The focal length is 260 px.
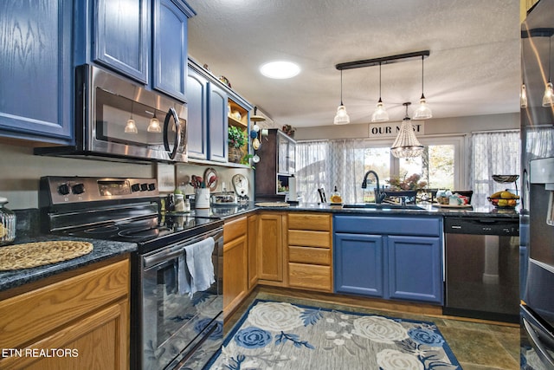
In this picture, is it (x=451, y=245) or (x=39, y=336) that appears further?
(x=451, y=245)

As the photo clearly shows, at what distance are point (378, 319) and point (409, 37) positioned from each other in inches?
92.3

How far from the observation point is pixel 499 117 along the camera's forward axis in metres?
4.73

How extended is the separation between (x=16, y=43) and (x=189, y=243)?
1045mm

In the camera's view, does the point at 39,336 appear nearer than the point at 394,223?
Yes

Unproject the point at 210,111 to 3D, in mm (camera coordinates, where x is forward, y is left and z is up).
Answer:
(2287, 578, 642)

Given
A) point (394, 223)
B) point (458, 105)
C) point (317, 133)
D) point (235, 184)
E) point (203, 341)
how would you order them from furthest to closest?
point (317, 133) > point (458, 105) > point (235, 184) > point (394, 223) > point (203, 341)

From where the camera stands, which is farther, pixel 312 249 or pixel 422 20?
pixel 312 249

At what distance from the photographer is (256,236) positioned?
2.61 meters

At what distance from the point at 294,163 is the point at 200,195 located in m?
2.88

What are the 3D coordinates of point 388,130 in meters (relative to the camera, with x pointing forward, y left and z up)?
(5.29, -2.24, 1.10)

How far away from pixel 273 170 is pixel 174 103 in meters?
2.21

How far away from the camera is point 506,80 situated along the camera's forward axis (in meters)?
3.14

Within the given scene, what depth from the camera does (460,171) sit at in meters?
4.96

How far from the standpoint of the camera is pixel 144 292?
1089mm

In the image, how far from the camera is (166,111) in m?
1.63

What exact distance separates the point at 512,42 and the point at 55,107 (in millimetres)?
3320

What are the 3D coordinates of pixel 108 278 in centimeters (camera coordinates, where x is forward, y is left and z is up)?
(95, 61, -34)

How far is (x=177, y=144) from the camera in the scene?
62.2 inches

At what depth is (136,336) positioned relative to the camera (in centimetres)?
106

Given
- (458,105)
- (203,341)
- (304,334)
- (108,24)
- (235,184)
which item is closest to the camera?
(108,24)

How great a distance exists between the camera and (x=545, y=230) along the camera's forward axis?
0.90 m

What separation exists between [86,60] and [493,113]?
5.99 m
